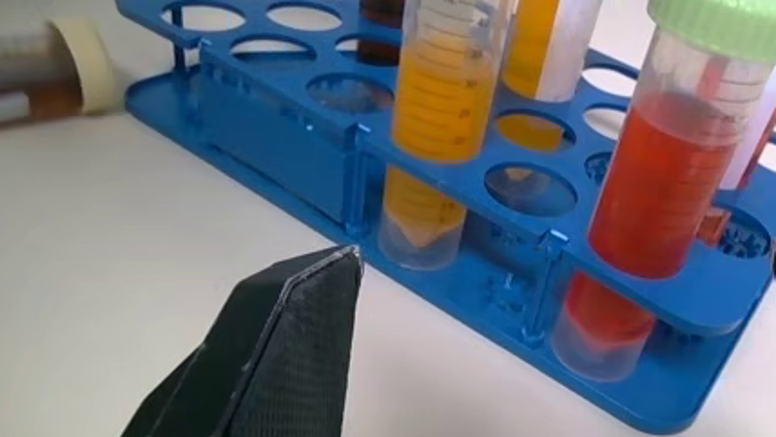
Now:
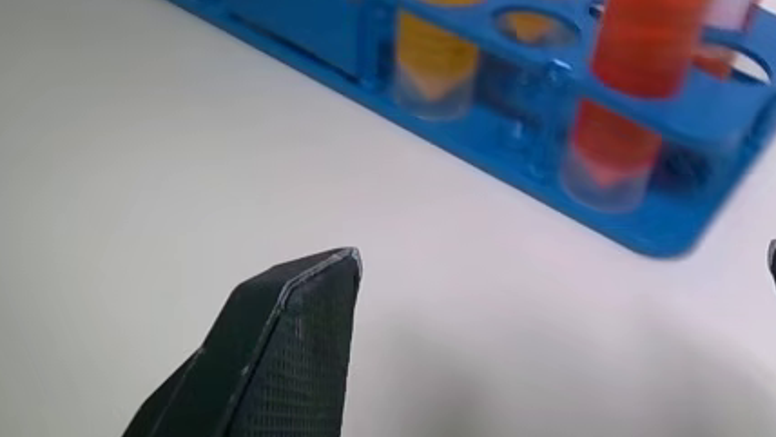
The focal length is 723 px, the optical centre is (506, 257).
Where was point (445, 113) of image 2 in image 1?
[431, 263]
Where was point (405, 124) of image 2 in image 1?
[388, 274]
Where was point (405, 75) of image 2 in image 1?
[391, 223]
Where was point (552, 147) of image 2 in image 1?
[542, 311]
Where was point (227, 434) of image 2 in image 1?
on the gripper
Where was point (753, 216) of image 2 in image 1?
[751, 386]
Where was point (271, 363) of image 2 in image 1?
on the gripper
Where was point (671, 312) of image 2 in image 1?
out of view
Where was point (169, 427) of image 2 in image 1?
on the gripper
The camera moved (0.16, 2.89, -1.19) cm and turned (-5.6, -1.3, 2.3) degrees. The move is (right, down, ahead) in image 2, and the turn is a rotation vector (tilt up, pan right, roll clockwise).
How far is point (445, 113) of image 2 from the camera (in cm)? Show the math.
Match in image 1: (431, 263)
Lens distortion: small
Without the rotation = (431, 263) rotated by (5.6, 1.3, -2.3) degrees = (446, 195)
Parallax in y = 195 - 113 = 82 px
Pixels from centre = 195 - 257 = -62 px
Depth = (focal length × move down - pixels from centre × move ahead) / parallax = (723 × 2.89 - (-62) × (-1.19)) / 82 = (2089.47 - 73.78) / 82 = 2015.69 / 82 = 24.6 cm
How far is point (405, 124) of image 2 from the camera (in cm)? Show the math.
Match in image 1: (388, 274)
Lens distortion: small
Without the rotation = (388, 274) rotated by (5.6, 1.3, -2.3) degrees = (404, 208)
Parallax in y = 208 - 124 = 84 px
Pixels from centre = 208 - 257 = -49 px
Depth = (focal length × move down - pixels from centre × move ahead) / parallax = (723 × 2.89 - (-49) × (-1.19)) / 84 = (2089.47 - 58.31) / 84 = 2031.16 / 84 = 24.2 cm
